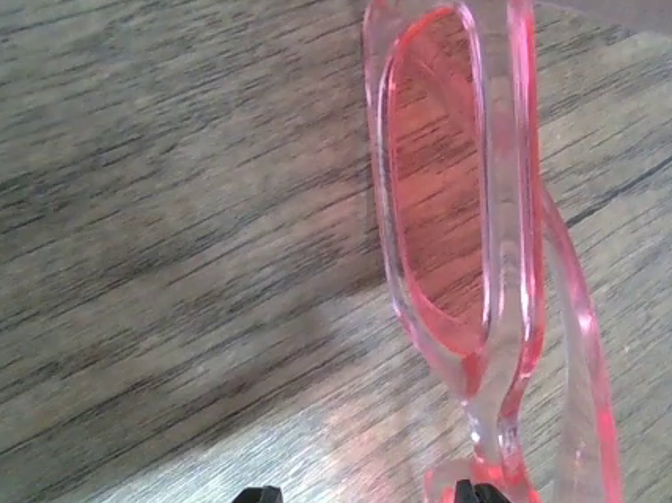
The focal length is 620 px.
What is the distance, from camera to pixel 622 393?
14.5 cm

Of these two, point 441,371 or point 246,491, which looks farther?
point 441,371

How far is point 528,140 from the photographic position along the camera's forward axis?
0.127 metres

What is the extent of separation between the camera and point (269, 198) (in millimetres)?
110

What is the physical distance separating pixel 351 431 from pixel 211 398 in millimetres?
29

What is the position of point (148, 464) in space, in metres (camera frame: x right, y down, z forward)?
(-0.033, 0.037, 0.106)

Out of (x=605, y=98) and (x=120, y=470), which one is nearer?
(x=120, y=470)

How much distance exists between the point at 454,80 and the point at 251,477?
3.34 inches

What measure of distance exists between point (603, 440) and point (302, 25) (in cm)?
11.6

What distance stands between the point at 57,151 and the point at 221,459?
0.193ft

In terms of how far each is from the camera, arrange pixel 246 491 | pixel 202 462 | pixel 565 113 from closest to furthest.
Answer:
pixel 246 491 → pixel 202 462 → pixel 565 113

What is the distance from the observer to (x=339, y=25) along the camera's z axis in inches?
4.38

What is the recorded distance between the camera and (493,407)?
0.130 metres

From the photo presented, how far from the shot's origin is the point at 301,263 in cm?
11.3

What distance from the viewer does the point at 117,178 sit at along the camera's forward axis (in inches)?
3.96

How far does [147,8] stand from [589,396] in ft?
0.401

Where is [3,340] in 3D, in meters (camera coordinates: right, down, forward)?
(-0.051, 0.014, 0.097)

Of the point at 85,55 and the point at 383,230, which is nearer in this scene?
the point at 85,55

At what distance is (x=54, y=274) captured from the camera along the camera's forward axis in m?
0.099

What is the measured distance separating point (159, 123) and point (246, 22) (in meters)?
0.022

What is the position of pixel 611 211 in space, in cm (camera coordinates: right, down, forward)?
(6.3, -0.9, 13.8)

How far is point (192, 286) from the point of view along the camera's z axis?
106 mm

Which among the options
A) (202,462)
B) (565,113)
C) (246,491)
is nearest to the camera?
(246,491)
